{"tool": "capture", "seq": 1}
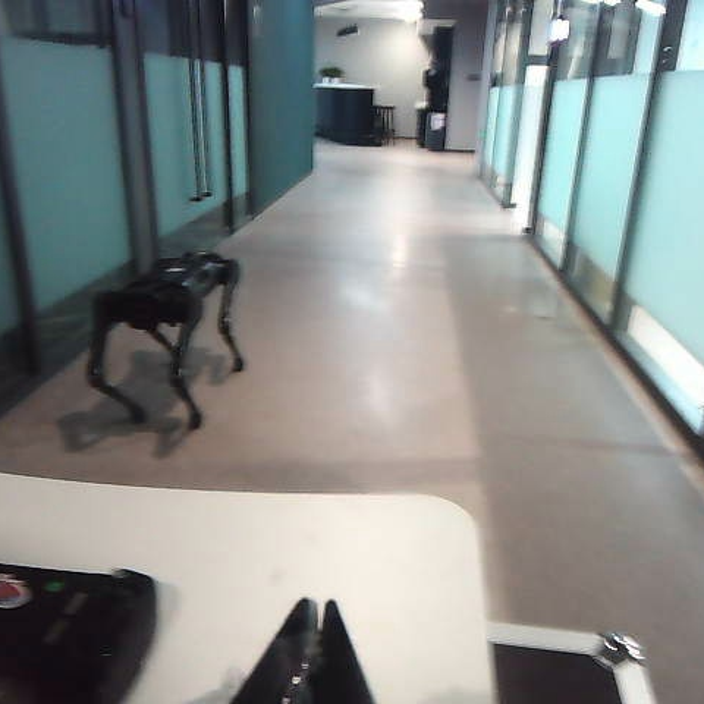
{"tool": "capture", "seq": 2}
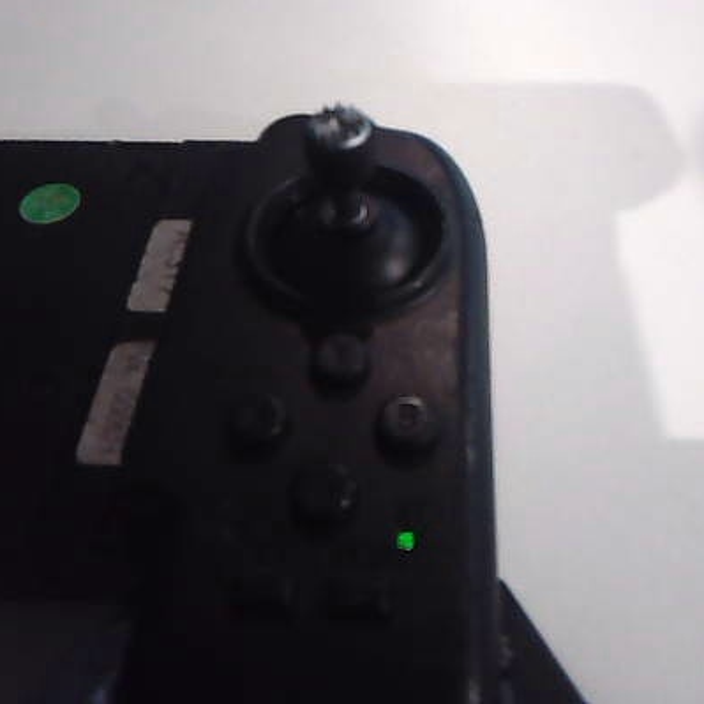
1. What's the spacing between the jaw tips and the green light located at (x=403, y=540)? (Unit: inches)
Approximately 0.6 inches.
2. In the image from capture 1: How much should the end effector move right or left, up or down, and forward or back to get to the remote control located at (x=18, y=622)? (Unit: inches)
8.9 inches left; 11.4 inches down; 8.1 inches forward.
